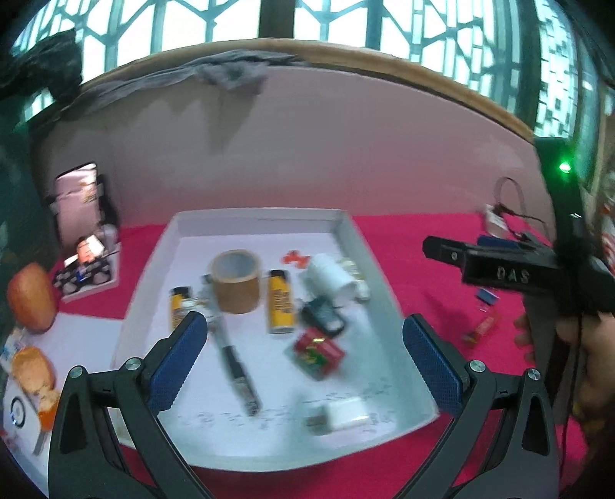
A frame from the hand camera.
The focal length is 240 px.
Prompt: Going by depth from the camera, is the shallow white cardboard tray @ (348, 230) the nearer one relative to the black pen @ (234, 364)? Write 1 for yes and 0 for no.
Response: 0

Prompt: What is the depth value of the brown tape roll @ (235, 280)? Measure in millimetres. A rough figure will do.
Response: 208

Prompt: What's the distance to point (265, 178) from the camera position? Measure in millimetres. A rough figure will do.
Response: 351

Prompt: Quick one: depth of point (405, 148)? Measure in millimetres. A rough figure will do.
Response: 364

